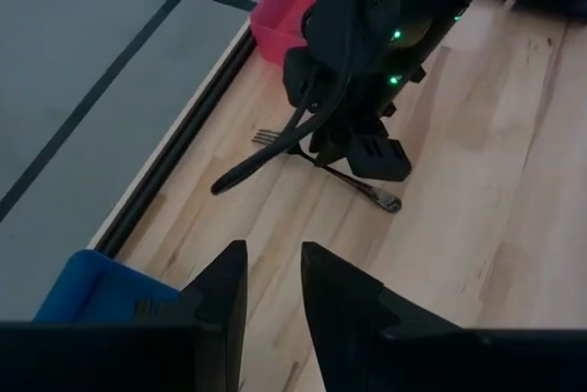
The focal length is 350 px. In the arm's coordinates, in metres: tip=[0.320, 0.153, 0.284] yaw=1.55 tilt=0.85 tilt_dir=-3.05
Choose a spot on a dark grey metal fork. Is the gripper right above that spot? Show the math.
Dark grey metal fork: pixel (386, 201)
Going straight down, the gripper lands at: (295, 350)
Error right in the picture ≈ 0.116 m
Error up in the picture ≈ 0.159 m
Picture right, in the arm's axes = (cos(yaw), sin(yaw)) = (cos(1.55), sin(1.55)) = (0.021, 1.000)
Picture up, in the arm's axes = (-sin(yaw), cos(yaw)) = (-1.000, 0.021)
Move = error right × picture right + error up × picture up = 0.116 × (0.021, 1.000) + 0.159 × (-1.000, 0.021) = (-0.157, 0.119) m
New position = tip + move = (0.320, 0.153) + (-0.157, 0.119) = (0.163, 0.272) m
Distance to move = √((-0.157)² + 0.119²) = 0.197 m
Lined up (within 0.02 m)? 0.197 ≥ 0.02, so no
